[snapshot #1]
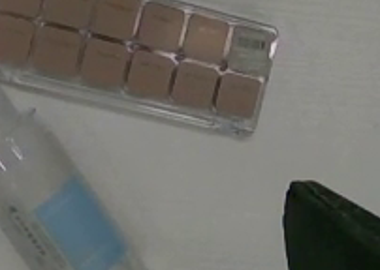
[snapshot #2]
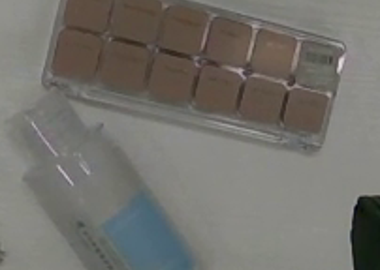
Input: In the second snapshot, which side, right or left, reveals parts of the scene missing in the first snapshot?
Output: Left
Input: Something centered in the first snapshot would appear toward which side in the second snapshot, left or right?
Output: Right
